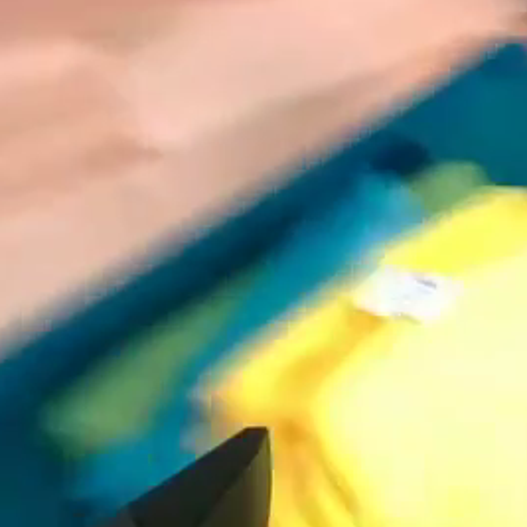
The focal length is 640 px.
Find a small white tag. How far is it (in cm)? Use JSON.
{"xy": [401, 295], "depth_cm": 17.5}
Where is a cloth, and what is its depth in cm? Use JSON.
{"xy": [405, 385], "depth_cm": 16.2}
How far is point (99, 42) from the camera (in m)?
0.217
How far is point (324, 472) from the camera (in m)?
0.147
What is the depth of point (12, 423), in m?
0.183
